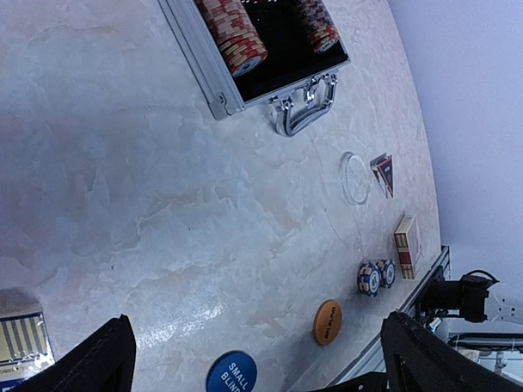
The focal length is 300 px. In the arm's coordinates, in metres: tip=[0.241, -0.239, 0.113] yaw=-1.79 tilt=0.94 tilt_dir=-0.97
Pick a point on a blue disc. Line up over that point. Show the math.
Blue disc: pixel (231, 372)
Going straight down, the gripper lands at: (139, 292)
Gap right in the image ≈ 0.069 m
Gap up in the image ≈ -0.073 m
Image right, in the arm's axes = (cos(yaw), sin(yaw)) = (cos(-1.79), sin(-1.79)) = (-0.217, -0.976)
Image up, in the arm's axes = (-sin(yaw), cos(yaw)) = (0.976, -0.217)
Move = gap right × image right + gap up × image up = 0.069 × (-0.217, -0.976) + (-0.073) × (0.976, -0.217) = (-0.086, -0.052) m
New position = tip + move = (0.241, -0.239) + (-0.086, -0.052) = (0.155, -0.291) m
Length of the move = √((-0.086)² + (-0.052)²) = 0.100 m
Already lined up (within 0.02 m)? 0.100 ≥ 0.02, so no
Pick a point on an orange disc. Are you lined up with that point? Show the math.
Orange disc: pixel (327, 320)
Going straight down, the gripper lands at: (139, 292)
Gap right in the image ≈ 0.194 m
Gap up in the image ≈ -0.056 m
Image right, in the arm's axes = (cos(yaw), sin(yaw)) = (cos(-1.79), sin(-1.79)) = (-0.217, -0.976)
Image up, in the arm's axes = (-sin(yaw), cos(yaw)) = (0.976, -0.217)
Move = gap right × image right + gap up × image up = 0.194 × (-0.217, -0.976) + (-0.056) × (0.976, -0.217) = (-0.097, -0.177) m
New position = tip + move = (0.241, -0.239) + (-0.097, -0.177) = (0.144, -0.416) m
Length of the move = √((-0.097)² + (-0.177)²) = 0.202 m
Lined up (within 0.02 m)? 0.202 ≥ 0.02, so no
